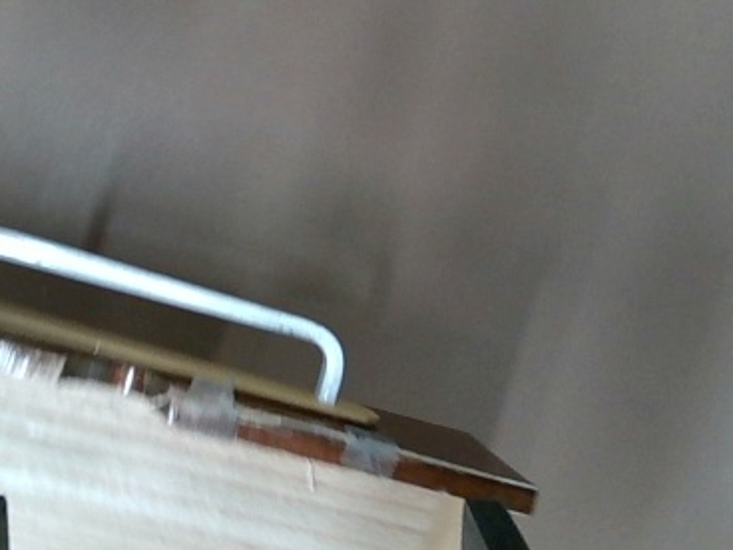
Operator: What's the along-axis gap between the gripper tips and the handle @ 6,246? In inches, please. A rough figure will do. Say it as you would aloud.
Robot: Eight inches
